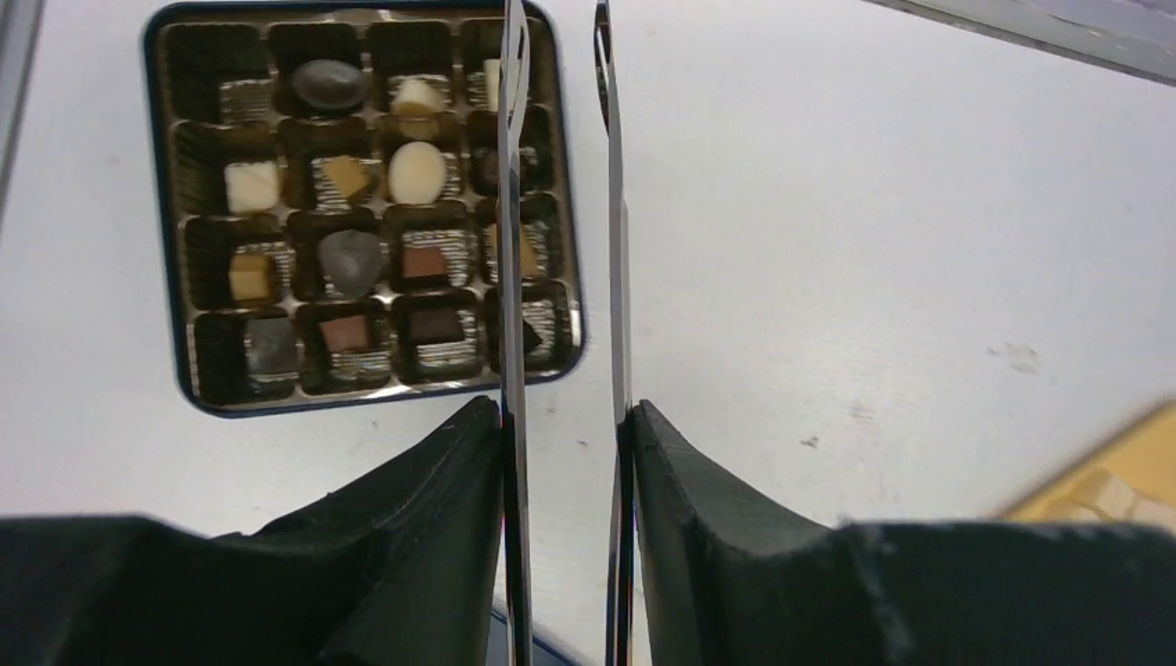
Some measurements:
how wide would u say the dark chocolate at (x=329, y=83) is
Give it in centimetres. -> That'd be about 3.4 centimetres.
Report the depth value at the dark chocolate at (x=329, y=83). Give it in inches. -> It's 11.3 inches away.
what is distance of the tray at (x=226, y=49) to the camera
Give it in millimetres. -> 274 millimetres, roughly.
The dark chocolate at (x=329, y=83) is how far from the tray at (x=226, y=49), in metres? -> Roughly 0.046 metres.
